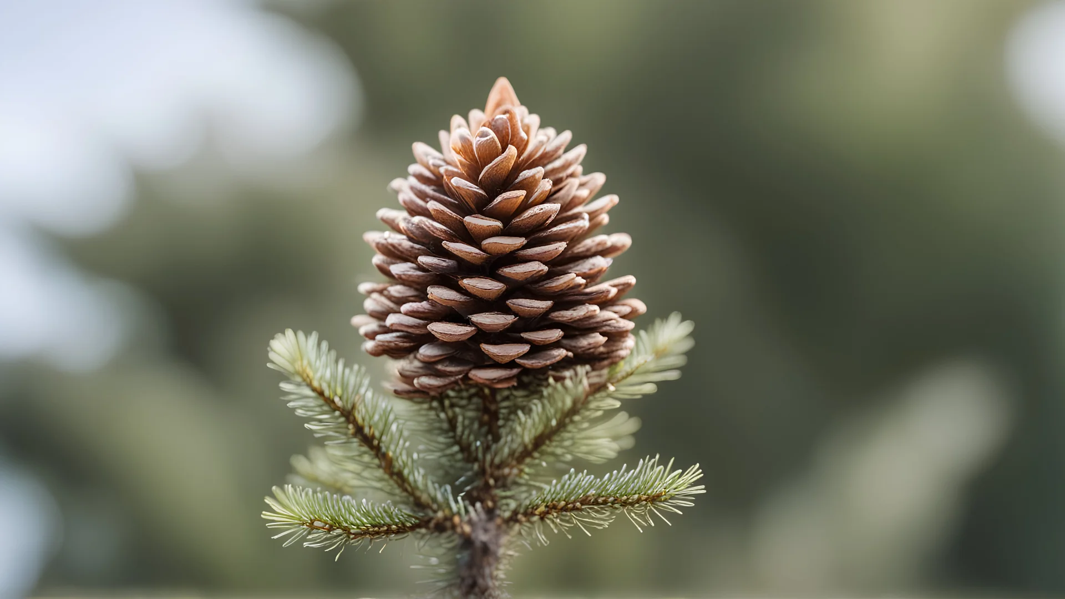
i need the depth for the conifer branch at [588, 402]
Options: 27.3 cm | 15.4 cm
Answer:
15.4 cm
i need the depth for the spot at [466, 224]
Options: 26.8 cm | 6.7 cm | 13.4 cm | 53.7 cm
Answer:
13.4 cm
i need the depth for the spot at [573, 433]
Options: 10.2 cm | 6.6 cm | 15.5 cm
Answer:
15.5 cm
